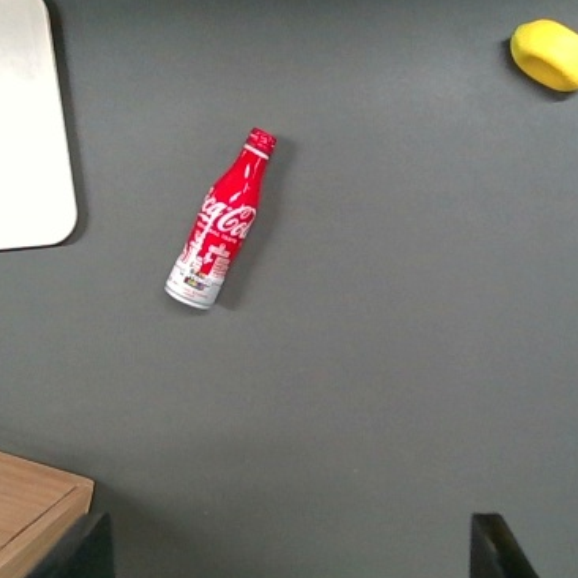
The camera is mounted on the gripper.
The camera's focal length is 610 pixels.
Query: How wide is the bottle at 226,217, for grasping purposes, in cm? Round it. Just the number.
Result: 5
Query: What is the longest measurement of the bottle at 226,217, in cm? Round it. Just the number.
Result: 19
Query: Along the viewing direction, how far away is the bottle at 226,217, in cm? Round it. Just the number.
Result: 59
